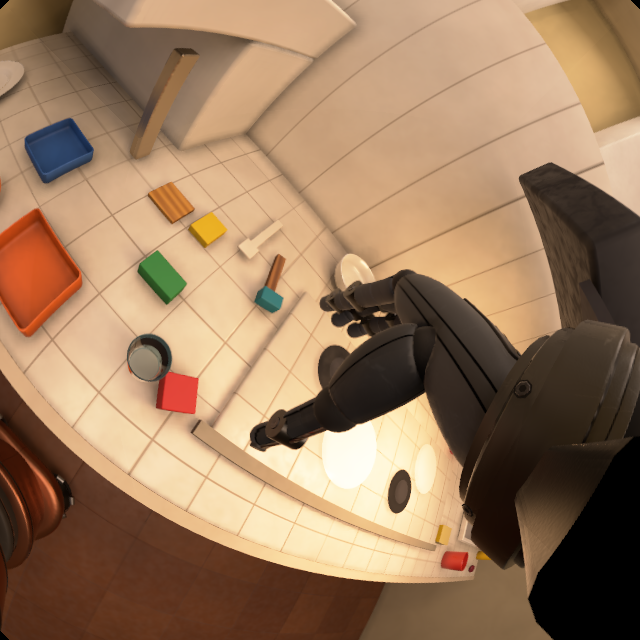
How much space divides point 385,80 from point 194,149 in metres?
0.46

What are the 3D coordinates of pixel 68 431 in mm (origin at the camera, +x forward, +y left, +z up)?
(214, 321, -142)

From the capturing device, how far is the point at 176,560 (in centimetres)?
79.4

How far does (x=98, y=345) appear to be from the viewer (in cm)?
28.2

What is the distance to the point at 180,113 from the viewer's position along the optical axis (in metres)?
0.38

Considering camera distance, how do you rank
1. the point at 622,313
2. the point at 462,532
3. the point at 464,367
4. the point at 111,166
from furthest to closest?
the point at 462,532, the point at 111,166, the point at 622,313, the point at 464,367

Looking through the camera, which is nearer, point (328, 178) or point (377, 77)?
point (377, 77)

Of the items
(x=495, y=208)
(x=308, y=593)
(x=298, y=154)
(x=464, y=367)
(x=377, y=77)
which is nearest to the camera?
(x=464, y=367)

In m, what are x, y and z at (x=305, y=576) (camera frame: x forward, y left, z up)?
(1.191, 0.095, -1.682)

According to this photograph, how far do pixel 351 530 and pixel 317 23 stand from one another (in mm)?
1052

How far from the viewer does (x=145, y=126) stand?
312 mm

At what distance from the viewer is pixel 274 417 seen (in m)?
0.11

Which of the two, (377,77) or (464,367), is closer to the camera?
(464,367)

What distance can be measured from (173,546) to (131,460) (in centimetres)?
114.2

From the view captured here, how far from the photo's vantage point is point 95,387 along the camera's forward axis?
264 mm

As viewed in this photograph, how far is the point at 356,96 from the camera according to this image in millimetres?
464

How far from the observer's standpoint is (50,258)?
0.24 metres

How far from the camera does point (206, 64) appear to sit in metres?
0.30

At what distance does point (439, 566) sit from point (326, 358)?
1.04 m

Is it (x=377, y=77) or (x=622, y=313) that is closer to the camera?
(x=622, y=313)

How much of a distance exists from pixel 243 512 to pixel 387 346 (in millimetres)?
434

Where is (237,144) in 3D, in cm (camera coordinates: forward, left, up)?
(58.2, 21.8, 46.3)

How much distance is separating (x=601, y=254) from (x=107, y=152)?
0.75 metres
